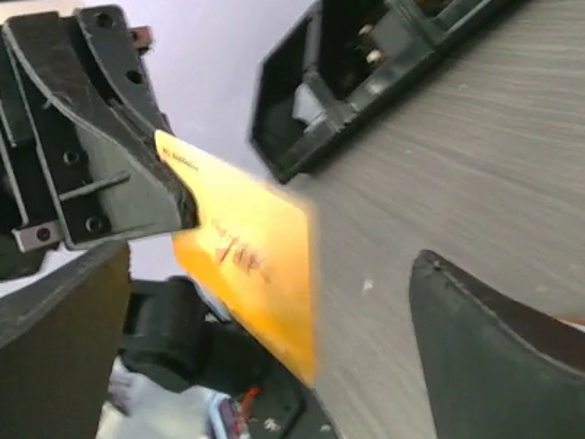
Is the surface at (354,105) in front of the surface at (189,25), as seen from the camera?

Yes.

Could you estimate how far the surface at (185,95) is from the camera? (in meters) Just the number.

0.763

Which is closest to the camera between the surface at (185,320) and the surface at (288,255)?

surface at (288,255)

How much distance separates the camera from the surface at (572,304)? (in meters) Just the number.

0.320

Quick one: depth of the surface at (437,118)? (in meters) Just the number.

0.495

If you measured straight from the surface at (189,25) to the surface at (437,118) with a ruler, what would you get? (in meters) Just the number.

0.392

